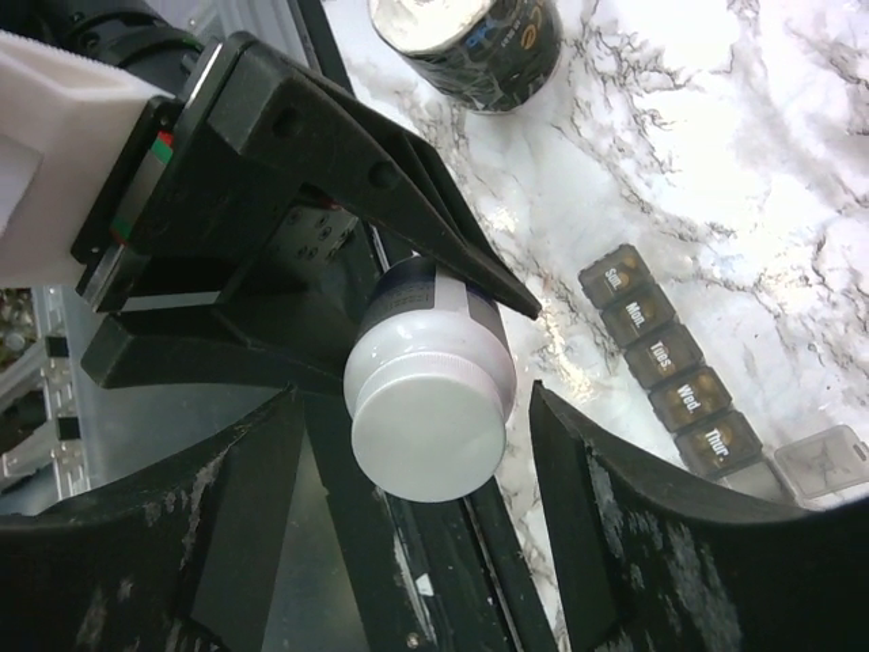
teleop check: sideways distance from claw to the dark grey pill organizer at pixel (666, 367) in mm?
Right 140 millimeters
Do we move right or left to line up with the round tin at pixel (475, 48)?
Right
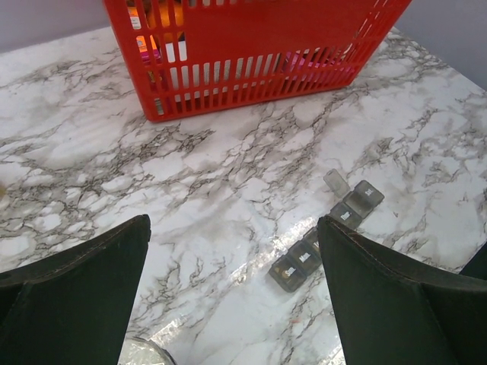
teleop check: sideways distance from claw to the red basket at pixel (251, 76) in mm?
Right 15 millimeters
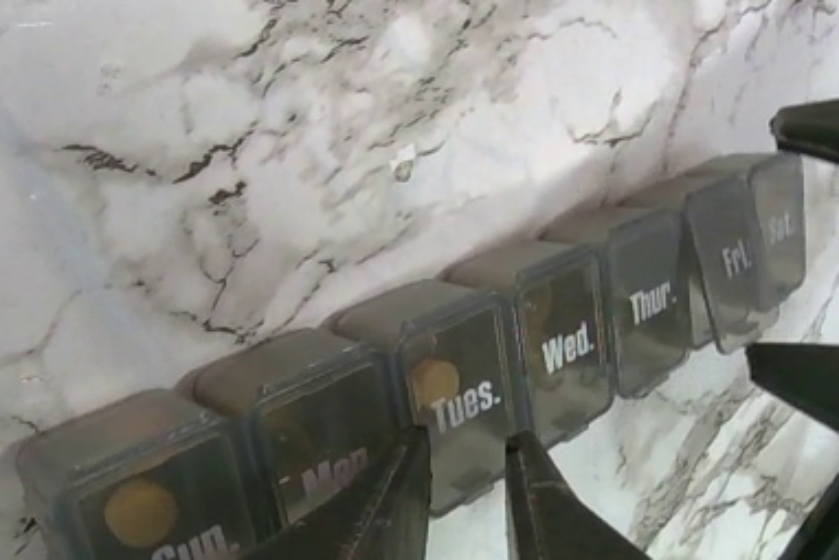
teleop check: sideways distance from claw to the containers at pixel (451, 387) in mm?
Left 2 millimeters
